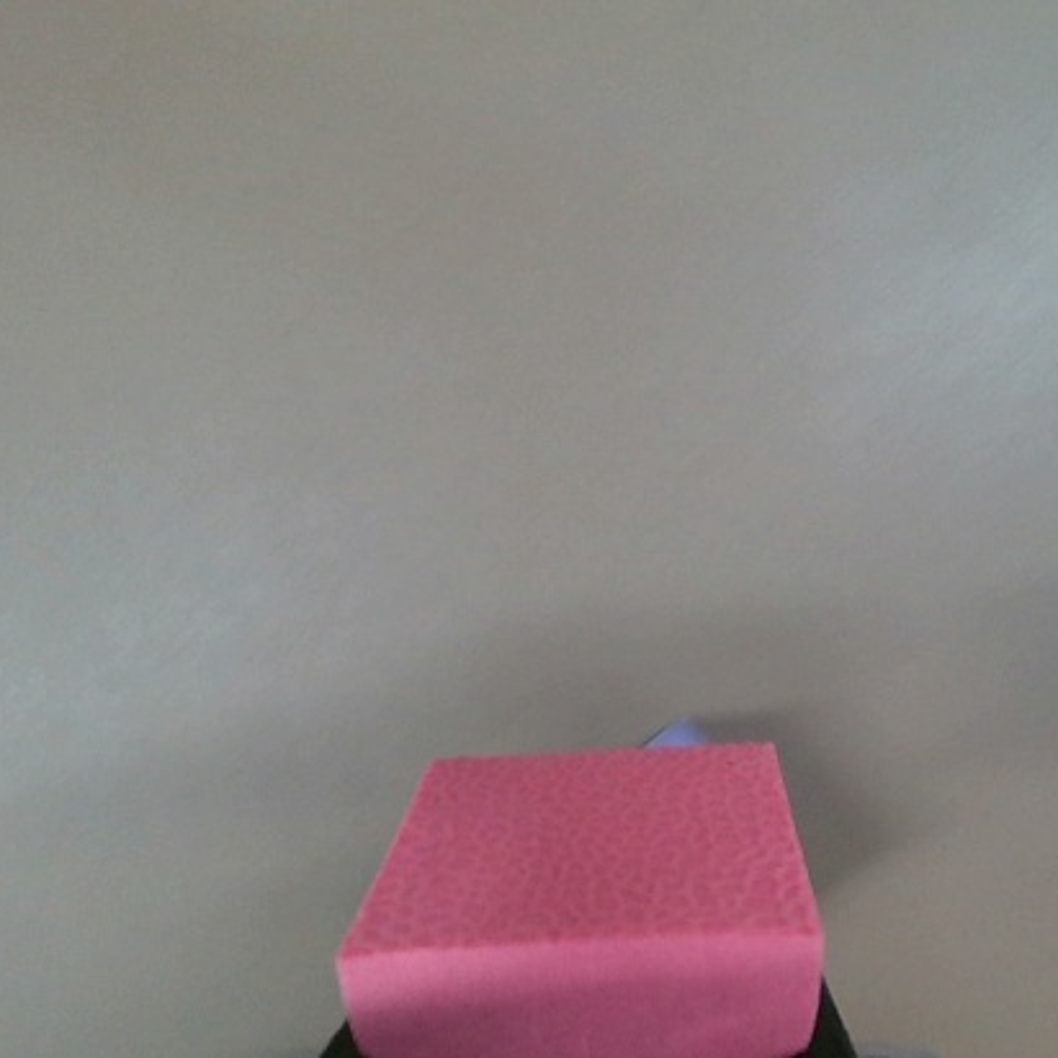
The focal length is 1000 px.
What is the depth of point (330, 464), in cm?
35.1
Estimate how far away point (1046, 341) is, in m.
0.321
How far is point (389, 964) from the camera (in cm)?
11.4
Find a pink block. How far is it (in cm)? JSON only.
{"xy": [580, 958], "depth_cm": 11.4}
